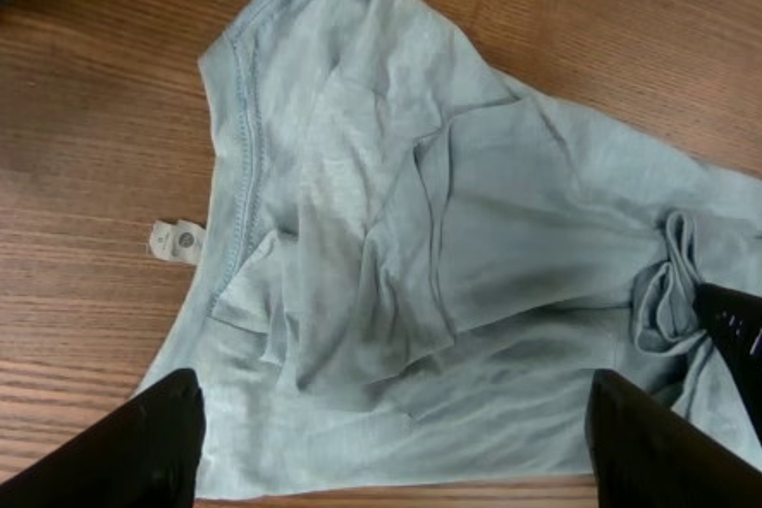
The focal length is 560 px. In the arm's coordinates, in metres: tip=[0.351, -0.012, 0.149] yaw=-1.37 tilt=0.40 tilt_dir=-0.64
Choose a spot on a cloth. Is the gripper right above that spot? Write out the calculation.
Cloth: at (465, 241)
Going straight down, the gripper lands at: (288, 208)
Offset right in the image ≈ 0.083 m
Offset up in the image ≈ -0.021 m
Image right, in the arm's axes = (cos(yaw), sin(yaw)) = (cos(-1.37), sin(-1.37)) = (0.199, -0.980)
Image up, in the arm's axes = (-sin(yaw), cos(yaw)) = (0.980, 0.199)
Move = offset right * image right + offset up * image up = 0.083 * (0.199, -0.980) + (-0.021) * (0.980, 0.199) = (-0.004, -0.086) m
Goal = tip + move = (0.351, -0.012) + (-0.004, -0.086) = (0.347, -0.098) m
Length of the move = sqrt((-0.004)^2 + (-0.086)^2) = 0.086 m
Lined up (within 0.02 m)? 0.086 >= 0.02, so no
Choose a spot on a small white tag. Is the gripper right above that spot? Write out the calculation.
Small white tag: at (176, 243)
Going straight down, the gripper lands at: (288, 208)
Offset right in the image ≈ -0.048 m
Offset up in the image ≈ -0.013 m
Image right, in the arm's axes = (cos(yaw), sin(yaw)) = (cos(-1.37), sin(-1.37)) = (0.199, -0.980)
Image up, in the arm's axes = (-sin(yaw), cos(yaw)) = (0.980, 0.199)
Move = offset right * image right + offset up * image up = -0.048 * (0.199, -0.980) + (-0.013) * (0.980, 0.199) = (-0.022, 0.044) m
Goal = tip + move = (0.351, -0.012) + (-0.022, 0.044) = (0.329, 0.032) m
Length of the move = sqrt((-0.022)^2 + 0.044^2) = 0.049 m
Lined up (within 0.02 m)? 0.049 >= 0.02, so no
